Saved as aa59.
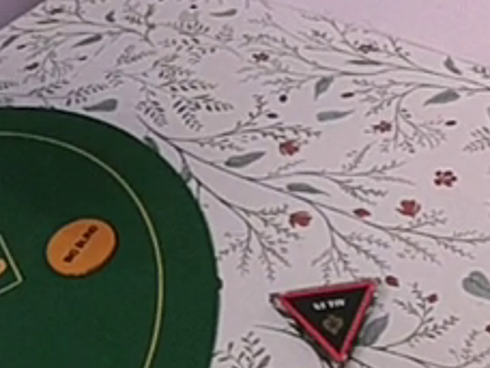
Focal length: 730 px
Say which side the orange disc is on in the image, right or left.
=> left
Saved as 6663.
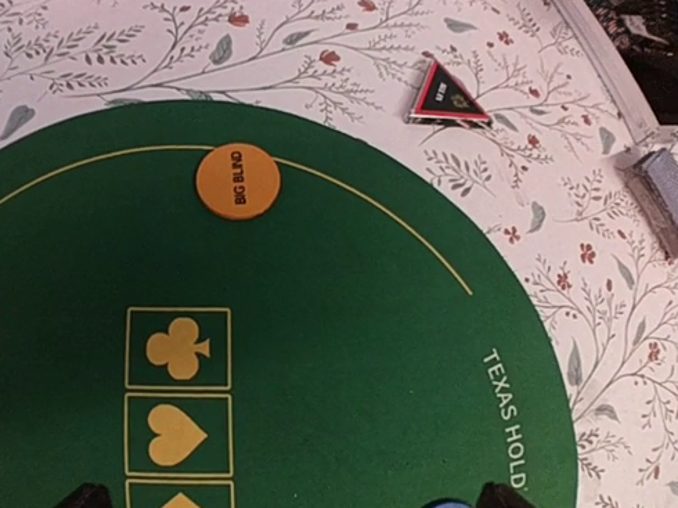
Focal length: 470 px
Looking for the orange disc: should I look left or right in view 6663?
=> left
